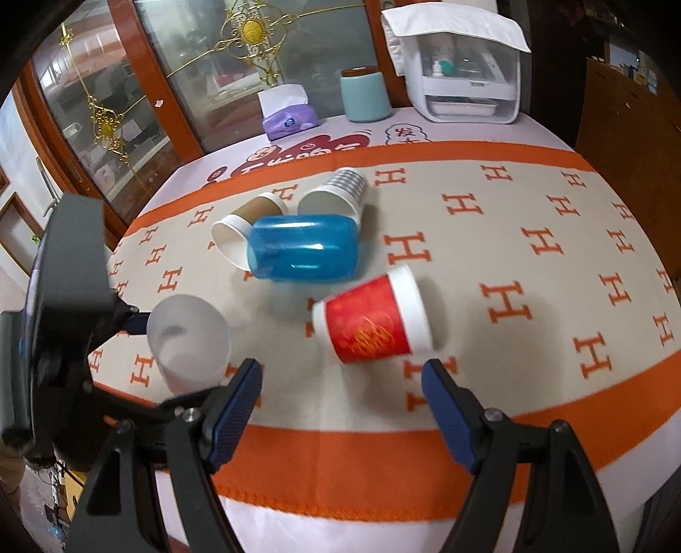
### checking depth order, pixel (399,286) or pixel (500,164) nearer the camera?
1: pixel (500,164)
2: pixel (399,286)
2

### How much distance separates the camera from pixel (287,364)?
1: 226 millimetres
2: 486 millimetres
1

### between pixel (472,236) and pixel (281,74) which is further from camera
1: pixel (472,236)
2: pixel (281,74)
2

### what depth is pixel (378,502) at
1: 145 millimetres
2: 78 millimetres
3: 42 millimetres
1

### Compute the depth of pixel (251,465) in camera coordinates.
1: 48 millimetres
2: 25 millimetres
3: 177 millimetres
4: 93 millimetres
3

